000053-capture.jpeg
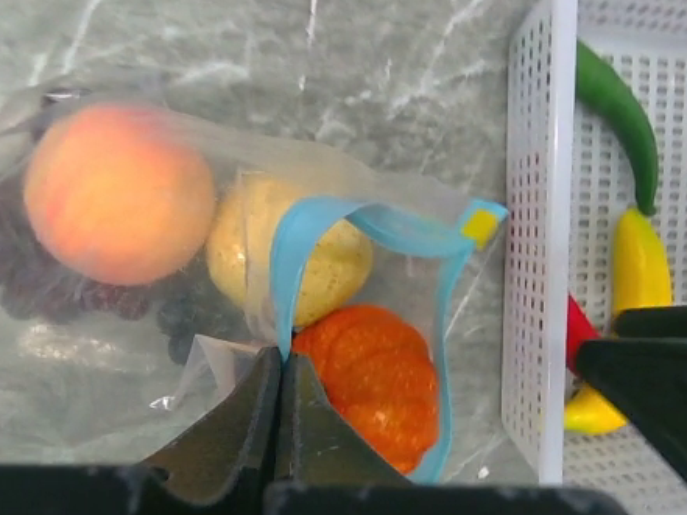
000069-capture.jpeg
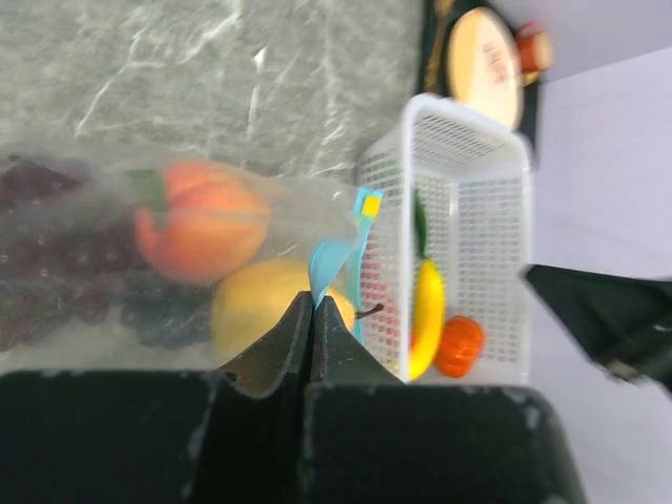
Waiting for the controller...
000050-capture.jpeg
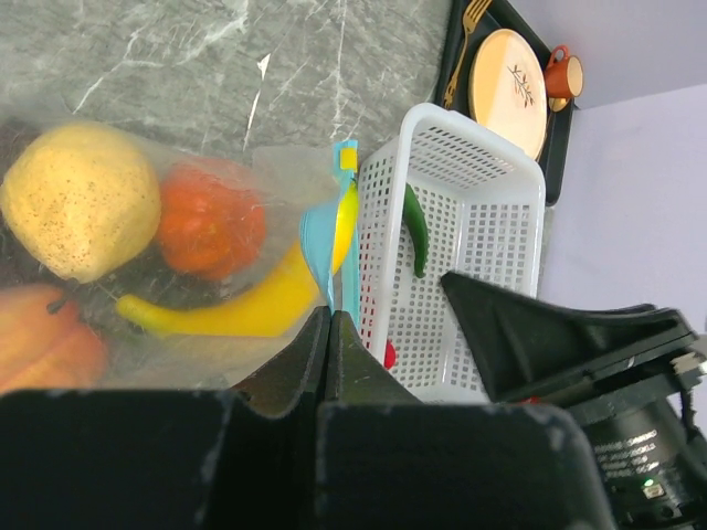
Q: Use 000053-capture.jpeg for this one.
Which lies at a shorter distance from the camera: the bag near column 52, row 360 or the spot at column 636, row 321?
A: The spot at column 636, row 321
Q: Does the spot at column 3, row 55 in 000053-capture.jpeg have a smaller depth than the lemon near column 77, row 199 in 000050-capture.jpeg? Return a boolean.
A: False
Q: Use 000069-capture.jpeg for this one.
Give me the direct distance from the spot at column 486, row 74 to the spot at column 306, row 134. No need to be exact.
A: 392 millimetres
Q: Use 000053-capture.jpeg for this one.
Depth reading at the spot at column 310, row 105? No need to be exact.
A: 379 millimetres
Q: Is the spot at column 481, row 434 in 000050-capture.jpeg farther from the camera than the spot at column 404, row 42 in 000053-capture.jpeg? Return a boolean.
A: False
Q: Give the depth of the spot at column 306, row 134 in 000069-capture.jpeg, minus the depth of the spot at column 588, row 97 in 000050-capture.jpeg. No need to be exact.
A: -375 millimetres
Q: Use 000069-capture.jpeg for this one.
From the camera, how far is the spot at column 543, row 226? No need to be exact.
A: 809 millimetres
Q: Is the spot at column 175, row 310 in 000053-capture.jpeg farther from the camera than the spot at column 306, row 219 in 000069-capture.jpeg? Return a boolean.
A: False
